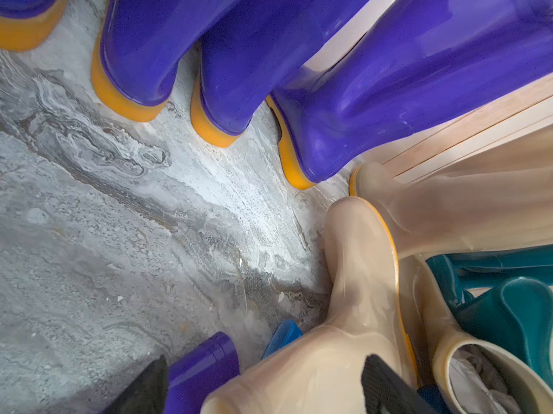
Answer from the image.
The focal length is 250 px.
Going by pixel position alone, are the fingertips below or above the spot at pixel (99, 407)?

Above

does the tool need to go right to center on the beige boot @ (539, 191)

Yes

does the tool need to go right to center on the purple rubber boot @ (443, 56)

Yes

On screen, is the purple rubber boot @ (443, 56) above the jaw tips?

Yes

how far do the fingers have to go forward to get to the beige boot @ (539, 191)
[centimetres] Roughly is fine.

Around 17 cm

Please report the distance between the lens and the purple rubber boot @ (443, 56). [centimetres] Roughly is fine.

Around 22 cm

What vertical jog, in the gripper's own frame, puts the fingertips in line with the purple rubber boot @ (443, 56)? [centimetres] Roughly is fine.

12 cm up

